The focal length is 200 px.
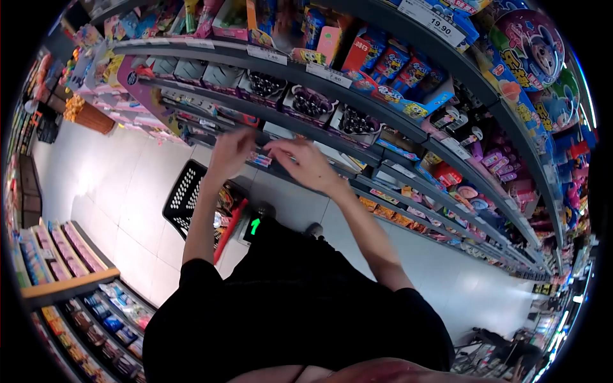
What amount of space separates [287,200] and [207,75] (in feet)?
3.497

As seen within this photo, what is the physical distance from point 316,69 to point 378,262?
0.426 meters

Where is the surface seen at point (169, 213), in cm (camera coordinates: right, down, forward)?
(-78.6, 12.8, 94.6)

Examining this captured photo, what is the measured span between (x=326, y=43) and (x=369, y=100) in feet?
0.574

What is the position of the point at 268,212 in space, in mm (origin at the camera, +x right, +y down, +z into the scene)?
(-263, 155, 1446)

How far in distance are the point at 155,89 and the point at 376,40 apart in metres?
1.110

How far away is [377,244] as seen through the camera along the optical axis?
1.179ft

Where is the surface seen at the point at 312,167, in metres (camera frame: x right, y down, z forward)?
(0.014, -0.042, 0.347)

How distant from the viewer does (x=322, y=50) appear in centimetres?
30.7

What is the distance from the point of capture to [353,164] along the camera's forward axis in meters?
0.908

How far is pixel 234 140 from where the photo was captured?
1.222 ft

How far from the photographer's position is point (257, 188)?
56.66 inches

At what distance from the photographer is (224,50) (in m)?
0.365

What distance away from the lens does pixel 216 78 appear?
1.942ft

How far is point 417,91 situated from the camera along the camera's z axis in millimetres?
369

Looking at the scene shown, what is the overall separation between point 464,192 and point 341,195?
26.24 inches

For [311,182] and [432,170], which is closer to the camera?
[311,182]

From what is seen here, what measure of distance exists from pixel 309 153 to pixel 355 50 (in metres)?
0.215

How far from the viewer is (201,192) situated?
344 millimetres
